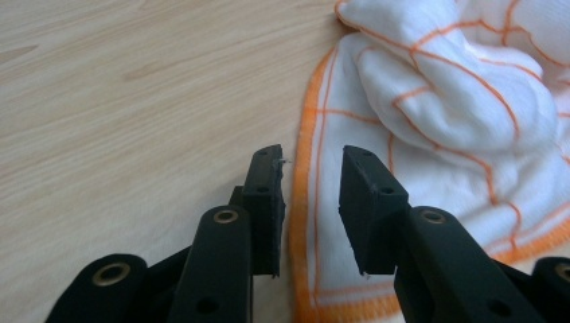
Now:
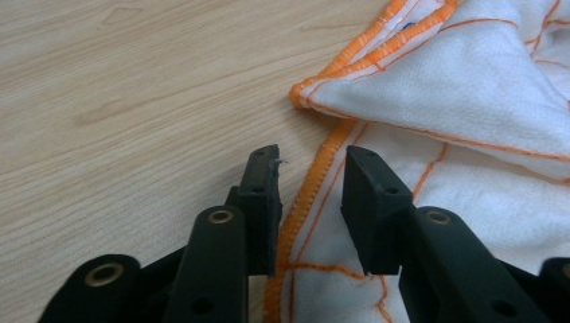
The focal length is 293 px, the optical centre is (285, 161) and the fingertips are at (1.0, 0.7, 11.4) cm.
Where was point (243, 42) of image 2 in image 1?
[252, 18]
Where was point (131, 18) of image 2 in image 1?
[161, 4]
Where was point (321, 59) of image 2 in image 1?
[314, 28]
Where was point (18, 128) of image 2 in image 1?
[81, 84]
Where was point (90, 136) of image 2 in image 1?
[137, 87]
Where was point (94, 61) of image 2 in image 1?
[135, 36]
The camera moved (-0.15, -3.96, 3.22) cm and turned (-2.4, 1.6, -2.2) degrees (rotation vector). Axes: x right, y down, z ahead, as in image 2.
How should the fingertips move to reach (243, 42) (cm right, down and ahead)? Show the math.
Match in image 1: (252, 18)
Lens distortion: small
Corrected for the turn = (252, 18) rotated by (2.4, -1.6, 2.2) degrees = (249, 1)
Shift in y = 1 − 42 = -41 px
Pixels from centre = 1 − 161 = -160 px
Depth = (focal length × move down − pixels from centre × move ahead) ÷ shift = (293 × (-3.96) − (-160) × 3.22) ÷ (-41) = (-1160.28 − (-515.2)) ÷ (-41) = -645.08 ÷ (-41) = 15.7 cm
Right of the camera = (x − centre x) × depth ÷ focal length = (243 − 285) × 15.7 ÷ 293 = -2.3 cm
Down from the camera = (y − centre y) × depth ÷ focal length = (42 − 161) × 15.7 ÷ 293 = -6.4 cm
Offset = (right, down, depth) − fingertips = (-2.3, -6.4, 15.7) − (1.0, 0.7, 11.4) = (-3.3, -7.1, 4.3) cm
Would closing now pinch that exact spot? no
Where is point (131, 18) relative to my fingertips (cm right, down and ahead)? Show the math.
Match in image 1: (161, 4)
Lens distortion: small
Corrected for the turn = (161, 4) rotated by (2.4, -1.6, 2.2) degrees = (155, -19)
Shift in y = -19 − 18 = -37 px
Pixels from centre = -19 − 161 = -180 px
Depth = (focal length × move down − pixels from centre × move ahead) ÷ shift = (293 × (-3.96) − (-180) × 3.22) ÷ (-37) = (-1160.28 − (-579.6)) ÷ (-37) = -580.68 ÷ (-37) = 15.7 cm
Right of the camera ≈ -8.4 cm
Down from the camera ≈ -7.8 cm
Offset = (right, down, depth) − fingertips = (-8.4, -7.8, 15.7) − (1.0, 0.7, 11.4) = (-9.4, -8.5, 4.3) cm
Would closing now pinch that exact spot? no
